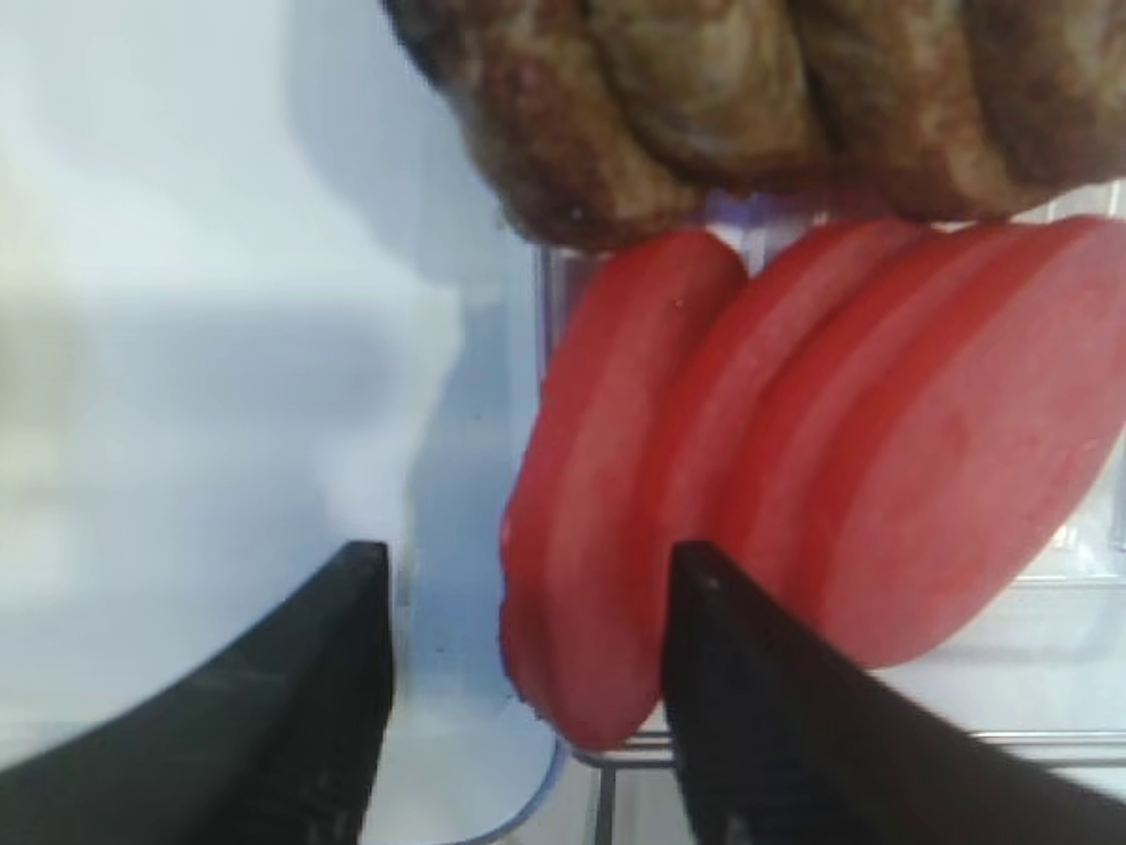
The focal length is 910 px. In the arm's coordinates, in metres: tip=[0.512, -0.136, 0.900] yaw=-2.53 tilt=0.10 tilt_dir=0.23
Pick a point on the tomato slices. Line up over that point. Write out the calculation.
Tomato slices: pixel (826, 479)
Where the gripper would land: (527, 611)
Offset right in the image ≈ 0.041 m
Offset up in the image ≈ 0.014 m
Image right, in the arm's axes = (cos(yaw), sin(yaw)) = (cos(-2.53), sin(-2.53)) = (-0.819, -0.574)
Image up, in the arm's axes = (-sin(yaw), cos(yaw)) = (0.574, -0.819)
Move = offset right × image right + offset up × image up = 0.041 × (-0.819, -0.574) + 0.014 × (0.574, -0.819) = (-0.026, -0.035) m
Target = tip + move = (0.512, -0.136) + (-0.026, -0.035) = (0.486, -0.171) m
Distance to move = √((-0.026)² + (-0.035)²) = 0.044 m
Lined up before the move (within 0.02 m)? 0.044 ≥ 0.02, so no
